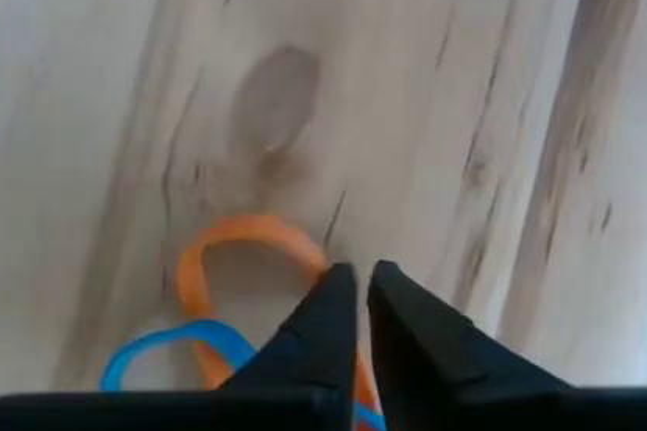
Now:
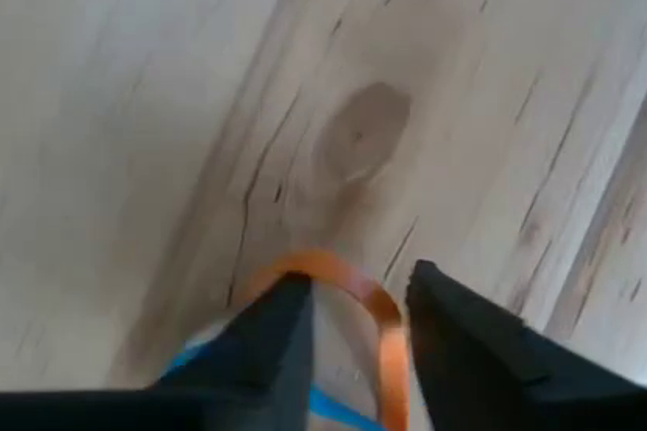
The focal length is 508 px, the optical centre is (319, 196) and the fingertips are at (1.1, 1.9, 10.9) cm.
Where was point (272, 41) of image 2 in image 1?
[164, 23]
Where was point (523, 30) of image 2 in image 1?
out of view
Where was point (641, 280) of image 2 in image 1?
[610, 207]
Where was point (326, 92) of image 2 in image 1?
[229, 65]
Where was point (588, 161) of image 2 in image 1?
[526, 89]
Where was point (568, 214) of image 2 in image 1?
[515, 147]
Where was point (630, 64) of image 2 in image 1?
out of view
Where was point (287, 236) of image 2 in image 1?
[214, 215]
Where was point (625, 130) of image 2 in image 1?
[562, 50]
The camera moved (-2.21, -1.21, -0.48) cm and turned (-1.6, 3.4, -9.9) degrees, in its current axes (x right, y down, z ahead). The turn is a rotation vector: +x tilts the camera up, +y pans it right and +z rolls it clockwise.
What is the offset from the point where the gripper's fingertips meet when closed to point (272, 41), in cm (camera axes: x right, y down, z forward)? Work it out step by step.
Same point in image 1: (164, 23)
Lens distortion: small
Corrected for the turn = (164, 23) rotated by (1.6, -3.4, 9.9) degrees = (163, -24)
Parallax in x = 163 − 272 = -109 px
Pixels from centre = 163 − 319 = -156 px
Depth = (focal length × move right − pixels from centre × move ahead) ÷ parallax = (508 × (-2.21) − (-156) × (-0.48)) ÷ (-109) = (-1122.68 − 74.88) ÷ (-109) = -1197.56 ÷ (-109) = 11.0 cm
Right of the camera = (x − centre x) × depth ÷ focal length = (272 − 319) × 11.0 ÷ 508 = -1.0 cm
Down from the camera = (y − centre y) × depth ÷ focal length = (41 − 196) × 11.0 ÷ 508 = -3.4 cm
From the fingertips = (right, down, depth) − fingertips = (-1.0, -3.4, 11.0) − (1.1, 1.9, 10.9) = (-2.1, -5.3, 0.1) cm
Between the fingers? no
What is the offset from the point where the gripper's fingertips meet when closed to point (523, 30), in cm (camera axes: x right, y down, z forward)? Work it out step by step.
Same point in image 1: out of view, so can't triangulate
Estimated depth ≈ 12.4 cm
Right of the camera = (x − centre x) × depth ÷ focal length = (523 − 319) × 12.4 ÷ 508 = 5.0 cm
Down from the camera = (y − centre y) × depth ÷ focal length = (30 − 196) × 12.4 ÷ 508 = -4.1 cm
From the fingertips = (right, down, depth) − fingertips = (5.0, -4.1, 12.4) − (1.1, 1.9, 10.9) = (3.9, -6.0, 1.5) cm
Between the fingers? no
